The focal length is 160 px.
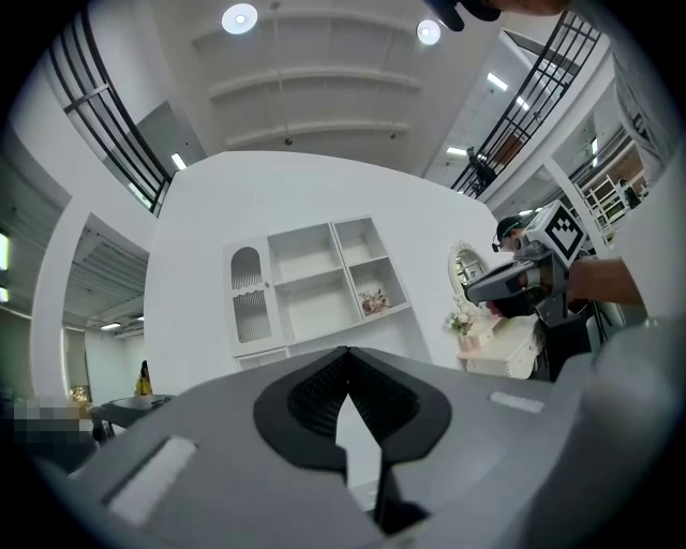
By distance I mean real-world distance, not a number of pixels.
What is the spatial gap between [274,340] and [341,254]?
1.869 ft

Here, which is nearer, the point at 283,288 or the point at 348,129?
the point at 283,288

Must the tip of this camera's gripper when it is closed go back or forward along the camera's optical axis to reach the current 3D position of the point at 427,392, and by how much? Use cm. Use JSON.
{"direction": "back", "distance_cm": 6.1}

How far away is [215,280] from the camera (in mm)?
979

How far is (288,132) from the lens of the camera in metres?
2.953

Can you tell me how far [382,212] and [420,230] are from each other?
1.223ft

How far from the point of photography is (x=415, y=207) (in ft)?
4.613

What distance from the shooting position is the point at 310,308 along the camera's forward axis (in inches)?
39.90

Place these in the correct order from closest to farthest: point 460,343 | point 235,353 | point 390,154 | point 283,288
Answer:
point 235,353, point 283,288, point 460,343, point 390,154

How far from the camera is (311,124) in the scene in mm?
2964

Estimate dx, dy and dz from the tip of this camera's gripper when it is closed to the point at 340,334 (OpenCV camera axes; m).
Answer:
(-0.037, 0.338, 0.876)

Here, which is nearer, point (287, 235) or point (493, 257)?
point (287, 235)

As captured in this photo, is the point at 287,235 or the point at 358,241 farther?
the point at 358,241

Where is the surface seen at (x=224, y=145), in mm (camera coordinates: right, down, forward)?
(-2846, -3015, 2684)

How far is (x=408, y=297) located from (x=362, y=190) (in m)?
1.068

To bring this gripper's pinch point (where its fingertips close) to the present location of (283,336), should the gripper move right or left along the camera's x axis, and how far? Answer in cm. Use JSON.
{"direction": "left", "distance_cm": 30.5}

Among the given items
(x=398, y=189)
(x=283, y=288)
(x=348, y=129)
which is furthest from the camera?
(x=348, y=129)

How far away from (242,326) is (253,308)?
11.1 centimetres

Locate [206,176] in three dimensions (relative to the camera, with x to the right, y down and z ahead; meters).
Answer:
(-1.546, -1.075, 1.309)

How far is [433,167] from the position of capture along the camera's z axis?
434.5 centimetres

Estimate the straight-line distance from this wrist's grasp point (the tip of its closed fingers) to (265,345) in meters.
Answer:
0.767

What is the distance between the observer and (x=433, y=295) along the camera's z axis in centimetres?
112.8

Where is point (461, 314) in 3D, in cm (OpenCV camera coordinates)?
(82.6, 30.0, 98.2)

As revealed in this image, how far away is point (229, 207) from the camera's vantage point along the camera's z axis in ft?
3.904

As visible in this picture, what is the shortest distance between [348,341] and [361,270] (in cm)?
45.9

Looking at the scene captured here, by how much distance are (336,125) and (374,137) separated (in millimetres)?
1069

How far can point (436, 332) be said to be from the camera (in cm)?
103.6
